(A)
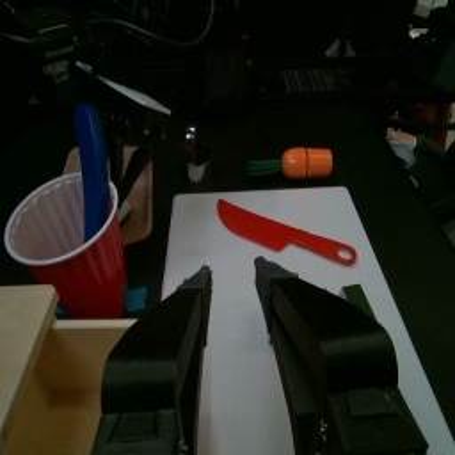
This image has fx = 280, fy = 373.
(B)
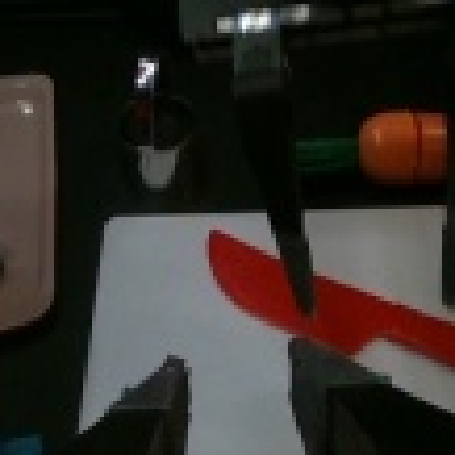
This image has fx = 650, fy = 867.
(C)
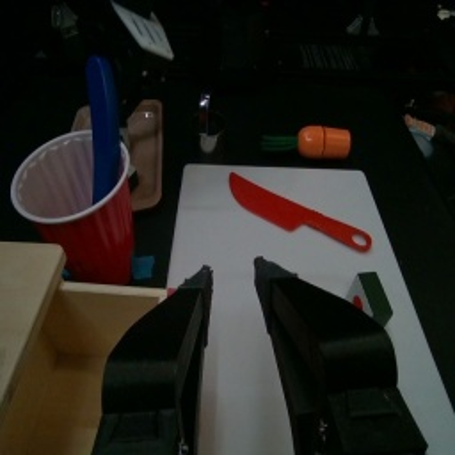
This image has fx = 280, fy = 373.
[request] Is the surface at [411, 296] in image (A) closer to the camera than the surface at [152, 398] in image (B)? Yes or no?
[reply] no
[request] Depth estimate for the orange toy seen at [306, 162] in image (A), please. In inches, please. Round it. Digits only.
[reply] 15
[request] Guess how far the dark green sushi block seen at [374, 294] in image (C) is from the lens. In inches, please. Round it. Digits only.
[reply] 10
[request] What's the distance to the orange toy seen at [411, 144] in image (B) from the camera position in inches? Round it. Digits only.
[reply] 16
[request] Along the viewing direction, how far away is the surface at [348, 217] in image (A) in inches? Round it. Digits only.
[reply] 14
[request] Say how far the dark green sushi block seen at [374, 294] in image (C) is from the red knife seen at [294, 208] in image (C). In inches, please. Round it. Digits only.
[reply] 5
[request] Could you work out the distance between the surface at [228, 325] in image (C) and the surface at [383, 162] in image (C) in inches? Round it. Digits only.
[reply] 12
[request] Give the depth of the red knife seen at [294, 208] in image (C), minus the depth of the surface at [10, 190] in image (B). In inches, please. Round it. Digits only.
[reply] -3
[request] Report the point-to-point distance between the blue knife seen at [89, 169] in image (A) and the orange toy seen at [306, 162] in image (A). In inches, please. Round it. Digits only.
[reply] 11
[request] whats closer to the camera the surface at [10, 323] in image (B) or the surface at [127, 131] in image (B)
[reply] surface at [10, 323] in image (B)
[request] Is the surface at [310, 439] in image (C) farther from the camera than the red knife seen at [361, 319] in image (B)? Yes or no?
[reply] no
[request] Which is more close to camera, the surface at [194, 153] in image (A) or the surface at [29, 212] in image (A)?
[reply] surface at [29, 212] in image (A)
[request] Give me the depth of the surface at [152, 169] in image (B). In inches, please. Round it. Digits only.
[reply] 16
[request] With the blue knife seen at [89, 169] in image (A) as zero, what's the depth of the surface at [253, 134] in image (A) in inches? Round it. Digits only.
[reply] 9
